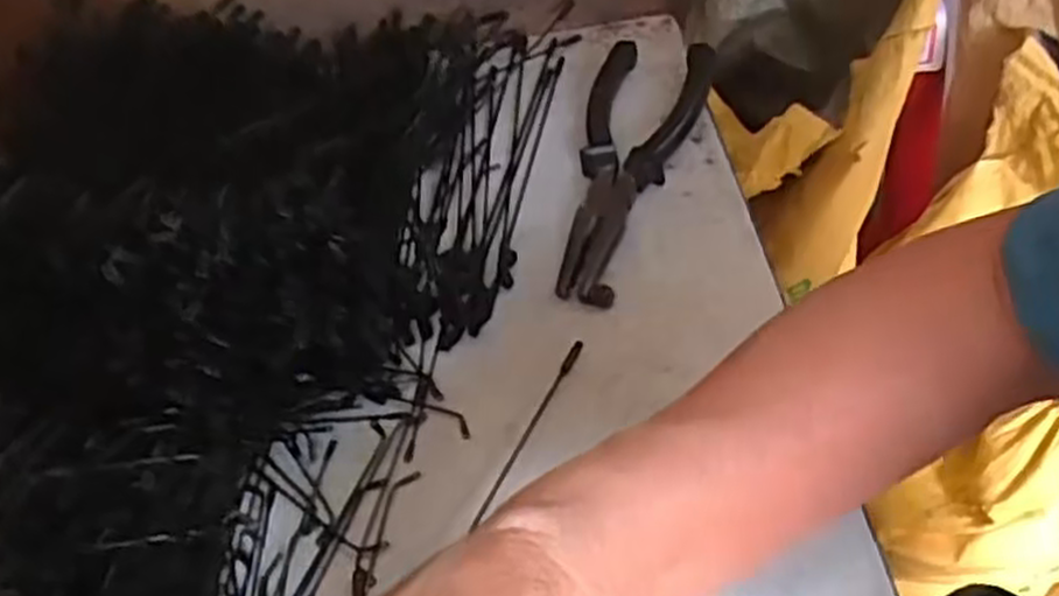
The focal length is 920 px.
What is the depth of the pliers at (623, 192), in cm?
45.2
